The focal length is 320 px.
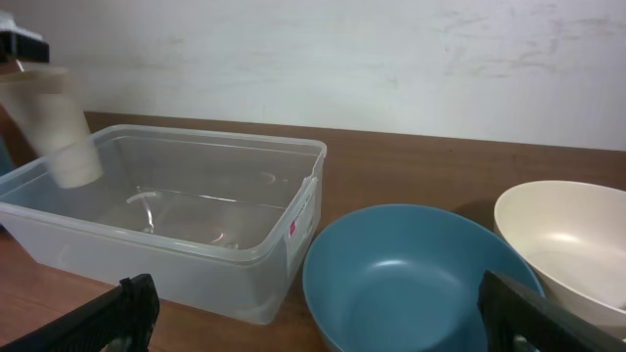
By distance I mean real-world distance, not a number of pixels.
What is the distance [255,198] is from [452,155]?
0.33 metres

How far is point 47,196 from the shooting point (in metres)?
0.36

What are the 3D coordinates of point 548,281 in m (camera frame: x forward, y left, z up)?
(0.232, -0.176, -0.079)

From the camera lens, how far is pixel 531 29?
0.47 metres

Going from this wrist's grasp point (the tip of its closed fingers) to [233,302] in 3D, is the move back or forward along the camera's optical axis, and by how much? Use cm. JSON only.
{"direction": "forward", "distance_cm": 16.9}

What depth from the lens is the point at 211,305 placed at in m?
0.28

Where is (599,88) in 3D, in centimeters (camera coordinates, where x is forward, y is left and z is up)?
(48.0, -44.1, 13.2)

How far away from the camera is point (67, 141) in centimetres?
46.3

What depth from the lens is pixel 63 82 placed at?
43.9 cm

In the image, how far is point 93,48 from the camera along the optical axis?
72.9 centimetres

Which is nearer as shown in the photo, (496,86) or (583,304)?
(583,304)

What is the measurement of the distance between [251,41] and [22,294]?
508 millimetres

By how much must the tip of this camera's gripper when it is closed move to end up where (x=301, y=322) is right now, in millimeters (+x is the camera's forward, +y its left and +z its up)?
(182, 7, -94)

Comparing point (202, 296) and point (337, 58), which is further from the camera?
point (337, 58)

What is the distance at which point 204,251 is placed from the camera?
8.95 inches

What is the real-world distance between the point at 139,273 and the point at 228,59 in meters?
0.48

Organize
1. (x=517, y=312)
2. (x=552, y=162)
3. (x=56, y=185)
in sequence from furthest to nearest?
(x=552, y=162) → (x=56, y=185) → (x=517, y=312)

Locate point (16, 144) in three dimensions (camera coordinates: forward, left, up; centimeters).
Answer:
(66.6, 62.3, 6.5)

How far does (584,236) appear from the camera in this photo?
331 millimetres

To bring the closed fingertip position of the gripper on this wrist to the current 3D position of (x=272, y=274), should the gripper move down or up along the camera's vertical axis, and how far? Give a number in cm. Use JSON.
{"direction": "down", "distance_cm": 4.7}

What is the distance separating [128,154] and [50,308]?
0.22m

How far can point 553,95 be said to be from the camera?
0.50 meters

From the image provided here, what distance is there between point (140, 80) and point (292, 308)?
67.9cm

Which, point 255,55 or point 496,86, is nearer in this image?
point 496,86

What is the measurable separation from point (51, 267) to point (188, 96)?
463 millimetres

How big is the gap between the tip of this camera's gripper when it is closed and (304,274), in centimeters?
15.2

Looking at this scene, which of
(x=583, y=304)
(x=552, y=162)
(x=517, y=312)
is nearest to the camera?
(x=517, y=312)
